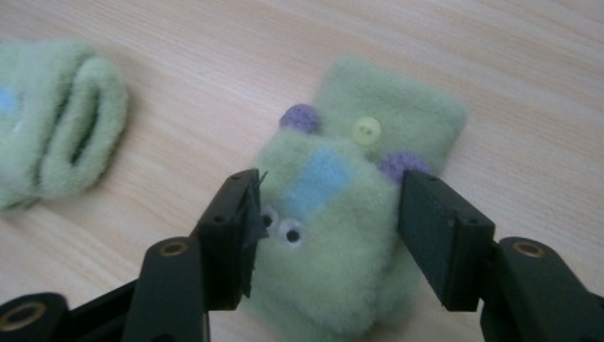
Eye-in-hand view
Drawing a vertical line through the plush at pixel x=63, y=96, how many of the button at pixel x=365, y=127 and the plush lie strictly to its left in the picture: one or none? none
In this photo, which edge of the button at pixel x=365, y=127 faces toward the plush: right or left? left
